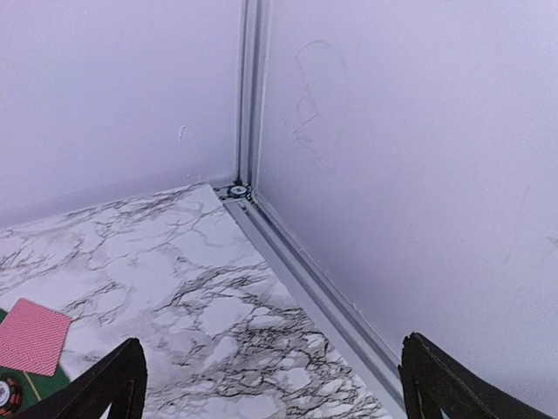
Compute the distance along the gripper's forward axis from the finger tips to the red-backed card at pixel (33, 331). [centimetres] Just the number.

8.6

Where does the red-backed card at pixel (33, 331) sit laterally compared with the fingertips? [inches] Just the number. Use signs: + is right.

-9.8

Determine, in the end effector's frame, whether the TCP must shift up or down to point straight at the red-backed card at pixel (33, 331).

down

